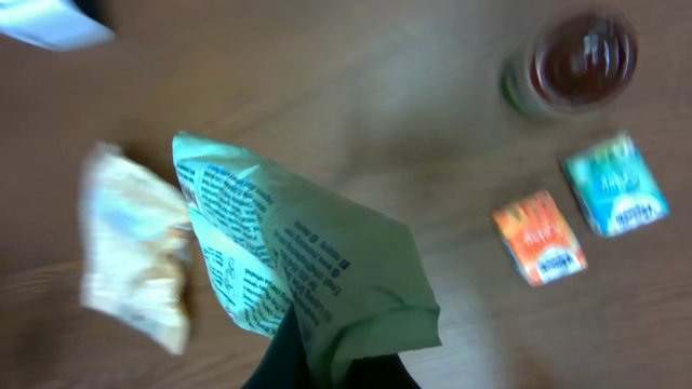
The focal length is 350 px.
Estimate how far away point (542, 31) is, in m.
0.229
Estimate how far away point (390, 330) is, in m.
0.071
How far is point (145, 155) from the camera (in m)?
0.397
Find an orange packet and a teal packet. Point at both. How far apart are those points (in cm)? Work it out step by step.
Orange packet: at (536, 232), depth ~ 30.8 cm
Teal packet: at (623, 204), depth ~ 28.7 cm
Offset in the image plane ~ 6.6 cm
Depth offset = 30.8 - 28.7 = 2.1 cm
Straight-line distance = sqrt(offset in the image plane**2 + depth offset**2) = sqrt(6.6**2 + 2.1**2) = 6.9 cm
